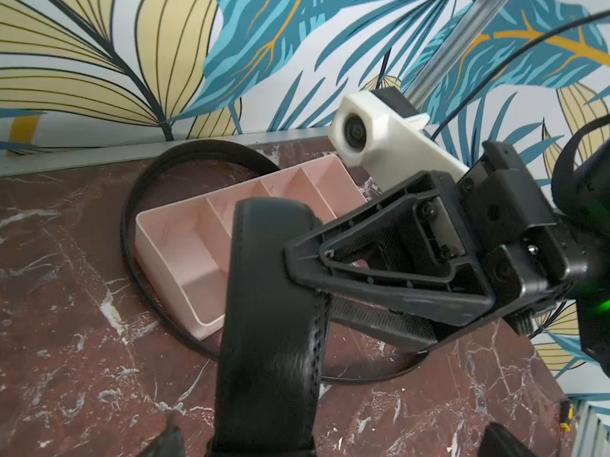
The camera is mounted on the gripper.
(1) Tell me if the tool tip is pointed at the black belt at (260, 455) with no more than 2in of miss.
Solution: yes
